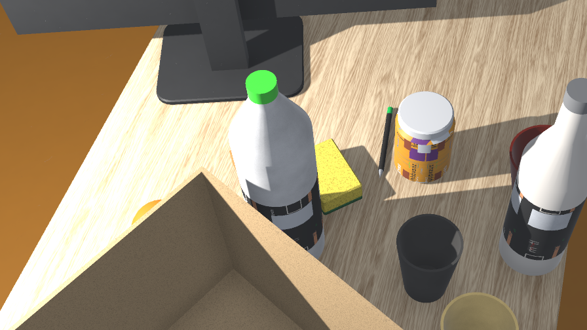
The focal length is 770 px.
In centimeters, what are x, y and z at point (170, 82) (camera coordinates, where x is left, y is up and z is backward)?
(18.3, 12.4, -115.4)

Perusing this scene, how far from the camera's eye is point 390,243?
978 mm

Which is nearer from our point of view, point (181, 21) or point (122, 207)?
point (122, 207)

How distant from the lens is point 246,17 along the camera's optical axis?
1.106 m

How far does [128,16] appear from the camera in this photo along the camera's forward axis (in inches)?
43.46

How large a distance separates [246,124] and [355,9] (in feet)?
1.302

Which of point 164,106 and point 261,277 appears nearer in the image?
point 261,277

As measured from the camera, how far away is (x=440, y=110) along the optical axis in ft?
3.127

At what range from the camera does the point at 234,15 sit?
1066 mm

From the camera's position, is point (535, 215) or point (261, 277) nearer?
point (535, 215)

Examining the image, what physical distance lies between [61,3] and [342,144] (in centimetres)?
44.0

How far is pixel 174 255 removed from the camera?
0.850 m

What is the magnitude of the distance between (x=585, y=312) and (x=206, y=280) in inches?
40.31

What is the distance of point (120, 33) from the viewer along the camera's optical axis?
2.244 meters

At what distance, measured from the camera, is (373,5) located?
1088mm

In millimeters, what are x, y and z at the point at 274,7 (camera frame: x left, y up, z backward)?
(26, 222, -1090)

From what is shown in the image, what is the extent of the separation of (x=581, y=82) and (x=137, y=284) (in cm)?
49.1
